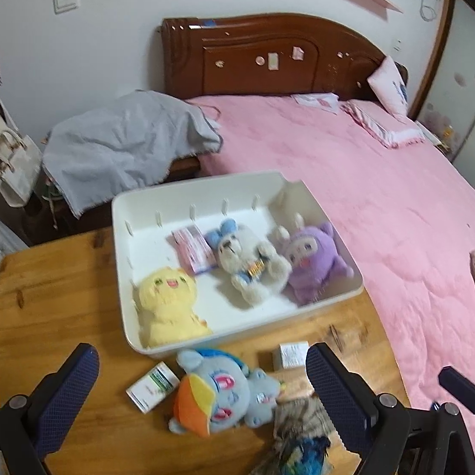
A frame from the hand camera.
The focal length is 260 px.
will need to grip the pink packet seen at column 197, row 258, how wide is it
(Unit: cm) Somewhere near 4.8 cm.
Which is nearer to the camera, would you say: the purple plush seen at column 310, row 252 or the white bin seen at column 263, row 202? The purple plush is the nearer one.
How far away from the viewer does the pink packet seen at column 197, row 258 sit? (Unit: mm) It's roughly 394 mm from the lens.
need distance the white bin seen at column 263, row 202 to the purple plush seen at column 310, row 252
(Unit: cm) Just about 16.9 cm.
